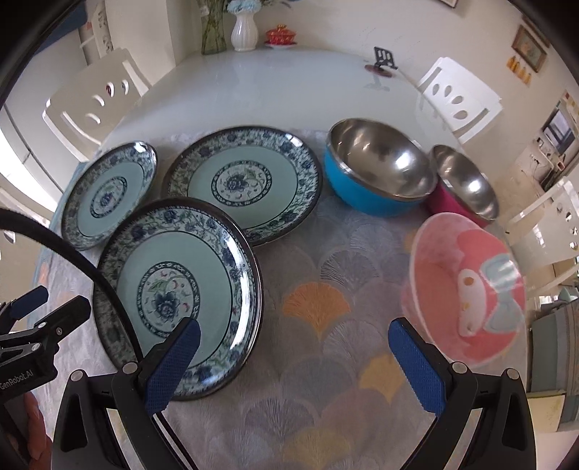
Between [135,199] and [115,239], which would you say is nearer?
[115,239]

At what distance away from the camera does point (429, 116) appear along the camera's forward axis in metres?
0.388

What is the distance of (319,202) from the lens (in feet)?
0.754

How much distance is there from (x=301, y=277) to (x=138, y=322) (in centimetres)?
15.8

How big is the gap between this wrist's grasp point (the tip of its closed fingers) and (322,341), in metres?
0.063

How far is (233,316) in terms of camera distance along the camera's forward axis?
165 mm

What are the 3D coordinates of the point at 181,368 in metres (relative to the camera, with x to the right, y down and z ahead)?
(-0.050, 0.051, 0.083)

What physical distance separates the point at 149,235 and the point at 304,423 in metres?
0.215

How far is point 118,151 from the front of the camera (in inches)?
9.17

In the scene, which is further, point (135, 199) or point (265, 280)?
point (135, 199)

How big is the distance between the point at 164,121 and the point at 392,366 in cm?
47.6

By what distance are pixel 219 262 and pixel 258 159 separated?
14.0 centimetres

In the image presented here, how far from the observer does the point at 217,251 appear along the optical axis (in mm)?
177

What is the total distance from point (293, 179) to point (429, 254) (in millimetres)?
166

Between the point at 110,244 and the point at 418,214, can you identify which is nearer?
the point at 110,244

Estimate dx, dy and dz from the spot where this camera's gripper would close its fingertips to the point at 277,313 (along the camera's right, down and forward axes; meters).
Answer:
(-0.012, 0.011, 0.053)

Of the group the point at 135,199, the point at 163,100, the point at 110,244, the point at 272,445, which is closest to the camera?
the point at 272,445

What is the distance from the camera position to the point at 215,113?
0.299m

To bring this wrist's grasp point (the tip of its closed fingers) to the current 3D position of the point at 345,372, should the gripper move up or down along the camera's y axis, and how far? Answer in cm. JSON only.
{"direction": "down", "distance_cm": 6.1}

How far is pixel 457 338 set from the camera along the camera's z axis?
0.547ft

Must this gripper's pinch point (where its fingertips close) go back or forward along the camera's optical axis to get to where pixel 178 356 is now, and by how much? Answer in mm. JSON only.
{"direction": "back", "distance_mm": 47}

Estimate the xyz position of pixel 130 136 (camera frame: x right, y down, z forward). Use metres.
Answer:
(-0.288, -0.214, 0.278)

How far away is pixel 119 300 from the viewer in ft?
0.538

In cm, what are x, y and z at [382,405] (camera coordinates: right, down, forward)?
(8.1, 13.3, 15.3)

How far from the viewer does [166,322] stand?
165 mm

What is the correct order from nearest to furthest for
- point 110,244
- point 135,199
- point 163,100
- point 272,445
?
point 272,445
point 110,244
point 135,199
point 163,100

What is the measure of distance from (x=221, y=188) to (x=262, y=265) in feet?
0.331
